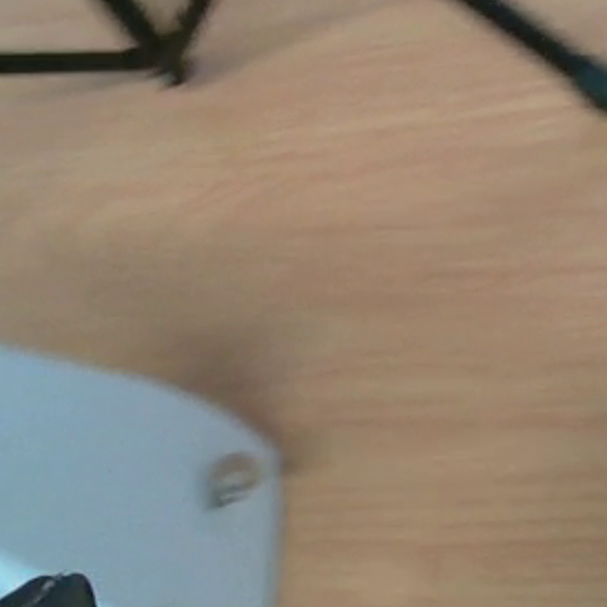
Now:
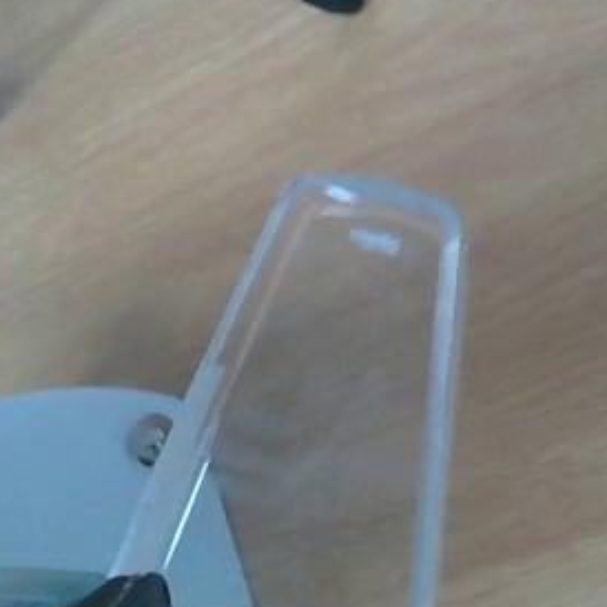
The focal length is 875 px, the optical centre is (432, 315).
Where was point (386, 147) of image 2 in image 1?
[602, 266]
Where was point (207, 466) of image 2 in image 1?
[270, 533]
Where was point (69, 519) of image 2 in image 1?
[111, 540]
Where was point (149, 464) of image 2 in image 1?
[220, 506]
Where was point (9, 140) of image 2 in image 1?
[197, 112]
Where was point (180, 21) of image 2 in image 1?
[421, 60]
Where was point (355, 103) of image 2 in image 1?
[582, 207]
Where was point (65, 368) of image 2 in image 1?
[157, 361]
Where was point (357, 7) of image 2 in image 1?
out of view
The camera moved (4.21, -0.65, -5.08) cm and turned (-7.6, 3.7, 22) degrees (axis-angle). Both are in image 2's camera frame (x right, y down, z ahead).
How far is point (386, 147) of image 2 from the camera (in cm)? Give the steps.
Match in image 1: (602, 266)
Lens distortion: small
With the camera's turn undone = (602, 266) rotated by (7.6, -3.7, -22) degrees = (495, 101)
Shift in x = 495 − 386 = 109 px
Pixels from centre = 495 − 432 = 63 px
Depth = (focal length × move right − pixels from centre × move ahead) ÷ shift = (875 × 4.21 − 63 × (-5.08)) ÷ 109 = (3683.75 − (-320.04)) ÷ 109 = 4003.79 ÷ 109 = 36.7 cm
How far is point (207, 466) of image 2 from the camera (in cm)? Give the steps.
Match in image 1: (270, 533)
Lens distortion: small
With the camera's turn undone = (270, 533) rotated by (7.6, -3.7, -22) degrees = (288, 472)
Shift in x = 288 − 207 = 81 px
Pixels from centre = 288 − 432 = -144 px
Depth = (focal length × move right − pixels from centre × move ahead) ÷ shift = (875 × 4.21 − (-144) × (-5.08)) ÷ 81 = (3683.75 − 731.52) ÷ 81 = 2952.23 ÷ 81 = 36.4 cm
